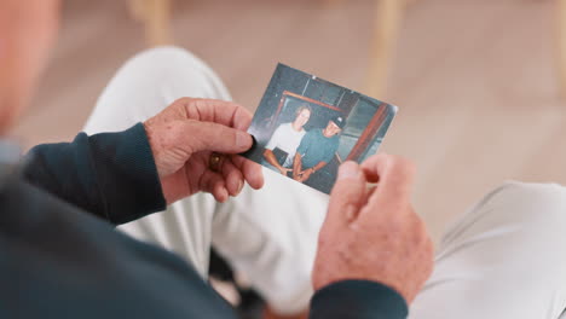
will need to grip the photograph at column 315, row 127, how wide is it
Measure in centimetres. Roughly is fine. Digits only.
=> 14
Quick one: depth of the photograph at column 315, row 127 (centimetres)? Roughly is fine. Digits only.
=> 97
